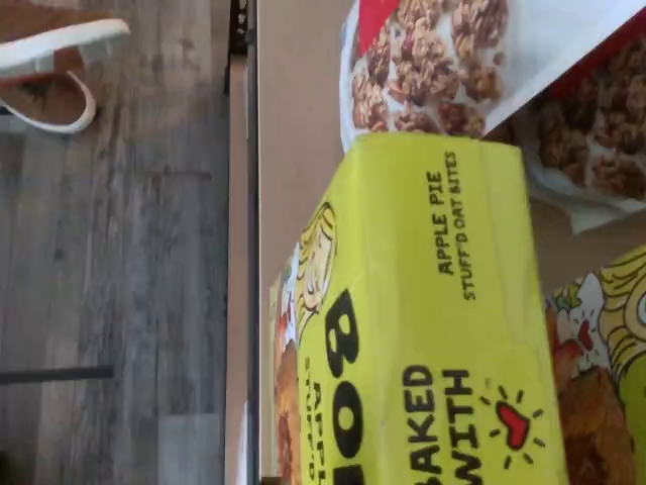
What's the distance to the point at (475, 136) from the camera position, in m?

~0.256 m

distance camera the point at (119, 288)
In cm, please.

~100.4 cm

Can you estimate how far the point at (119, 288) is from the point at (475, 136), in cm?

~85.9 cm

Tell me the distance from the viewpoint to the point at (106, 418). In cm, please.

~93.3 cm

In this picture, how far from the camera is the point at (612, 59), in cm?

~28.1 cm

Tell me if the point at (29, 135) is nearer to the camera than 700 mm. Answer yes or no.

No

